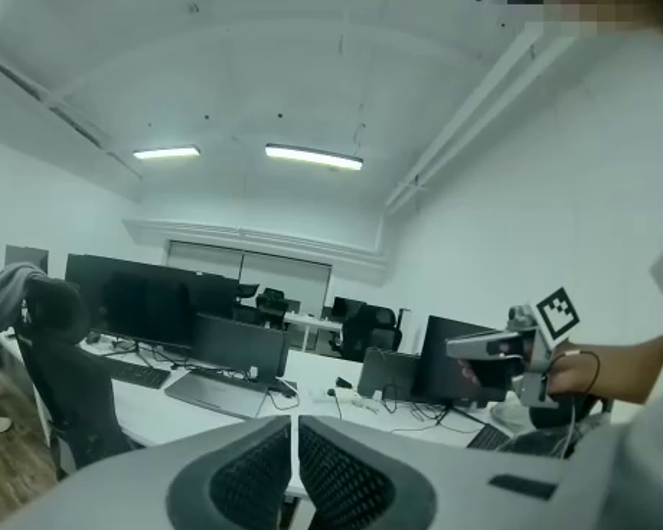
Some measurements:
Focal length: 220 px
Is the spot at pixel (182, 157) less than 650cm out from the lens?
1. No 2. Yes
2
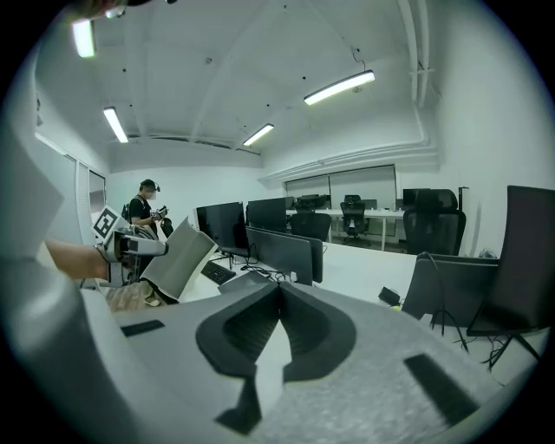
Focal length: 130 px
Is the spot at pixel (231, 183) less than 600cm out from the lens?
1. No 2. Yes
2
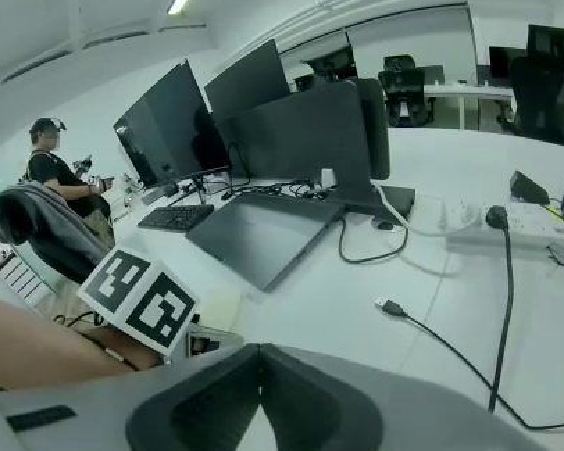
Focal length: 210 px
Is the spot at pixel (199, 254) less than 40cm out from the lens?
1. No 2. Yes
1
